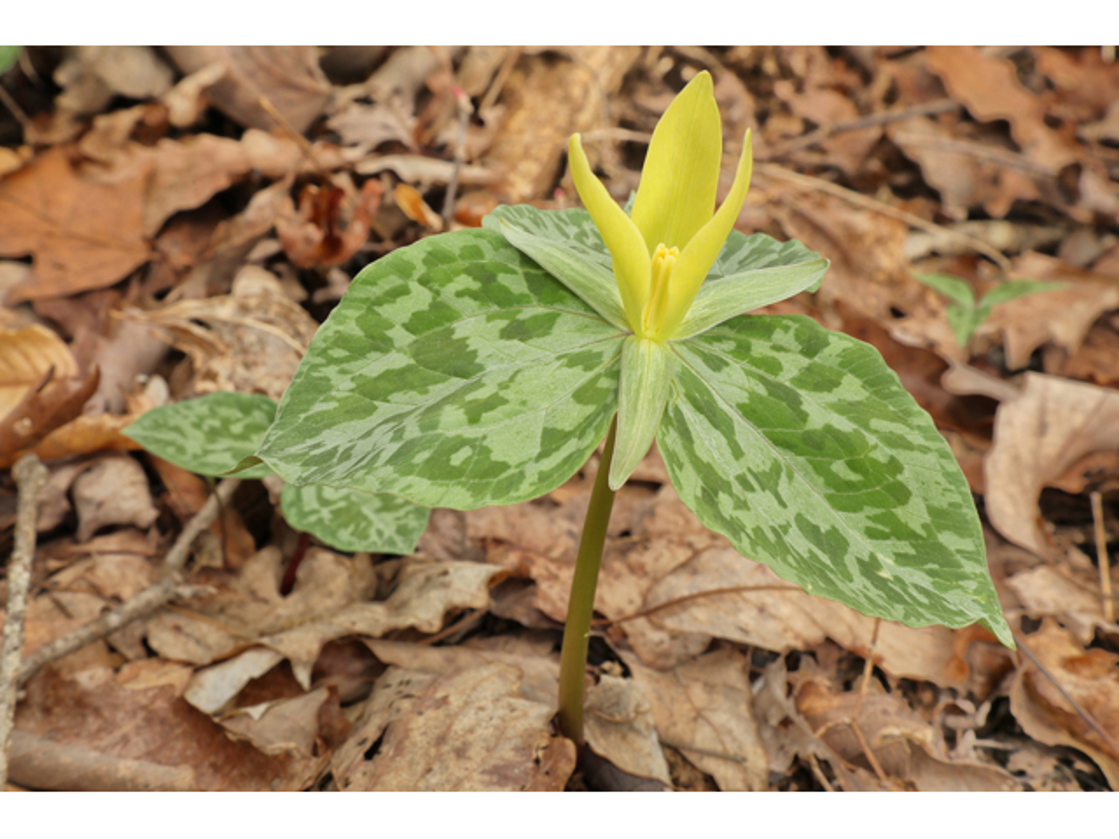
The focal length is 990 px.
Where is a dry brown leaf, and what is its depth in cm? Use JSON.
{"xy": [310, 614], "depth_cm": 27.4}
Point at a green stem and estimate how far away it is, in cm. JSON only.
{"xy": [584, 598], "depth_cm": 20.3}
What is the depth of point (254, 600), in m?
0.283
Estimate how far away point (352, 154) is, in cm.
40.4
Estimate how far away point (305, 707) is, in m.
0.248
